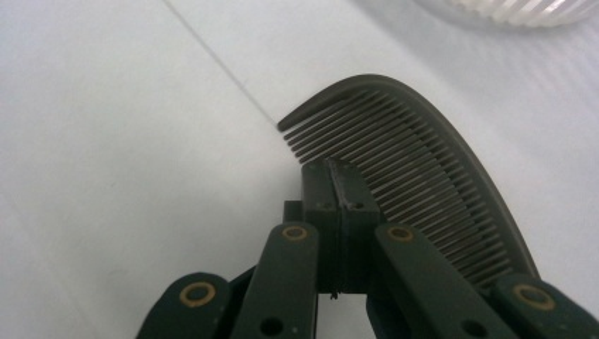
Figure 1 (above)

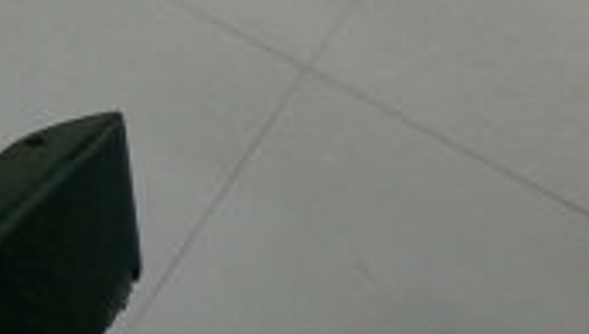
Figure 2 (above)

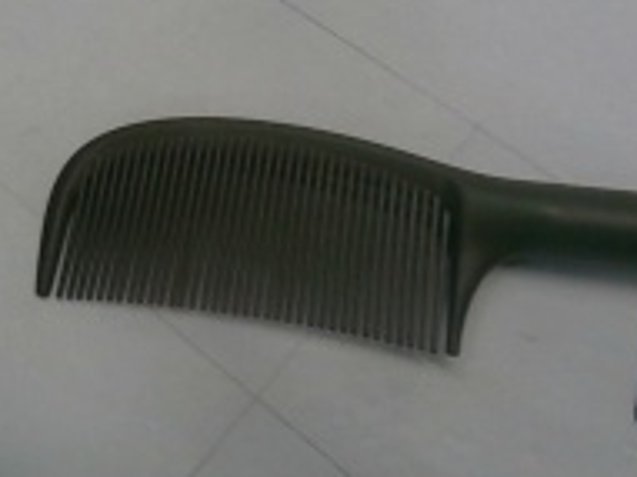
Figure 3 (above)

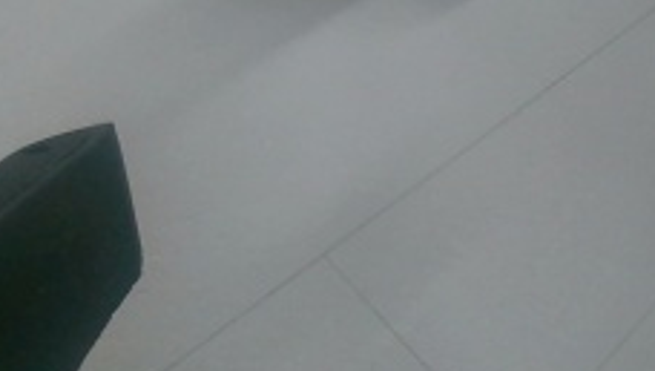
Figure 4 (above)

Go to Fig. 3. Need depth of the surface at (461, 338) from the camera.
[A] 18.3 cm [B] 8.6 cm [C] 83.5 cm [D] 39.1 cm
A
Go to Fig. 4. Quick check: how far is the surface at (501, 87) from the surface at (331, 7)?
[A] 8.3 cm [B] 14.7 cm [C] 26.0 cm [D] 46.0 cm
A
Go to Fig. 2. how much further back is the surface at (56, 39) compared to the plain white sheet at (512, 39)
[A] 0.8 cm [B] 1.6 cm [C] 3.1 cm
C
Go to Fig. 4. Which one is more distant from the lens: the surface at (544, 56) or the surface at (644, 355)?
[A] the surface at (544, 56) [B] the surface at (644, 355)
A
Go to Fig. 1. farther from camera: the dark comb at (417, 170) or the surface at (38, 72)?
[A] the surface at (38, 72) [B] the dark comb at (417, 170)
A
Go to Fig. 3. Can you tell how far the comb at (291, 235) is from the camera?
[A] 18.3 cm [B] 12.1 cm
A
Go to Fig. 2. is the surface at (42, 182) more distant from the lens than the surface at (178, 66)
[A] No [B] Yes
A
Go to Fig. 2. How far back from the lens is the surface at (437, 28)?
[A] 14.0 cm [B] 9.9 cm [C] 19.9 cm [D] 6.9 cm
C
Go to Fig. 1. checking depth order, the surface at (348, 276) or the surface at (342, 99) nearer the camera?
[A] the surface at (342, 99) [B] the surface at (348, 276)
B
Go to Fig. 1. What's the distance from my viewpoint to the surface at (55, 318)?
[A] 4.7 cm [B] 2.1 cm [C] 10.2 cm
C
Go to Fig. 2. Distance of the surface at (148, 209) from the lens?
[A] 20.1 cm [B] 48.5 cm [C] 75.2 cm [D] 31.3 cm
A
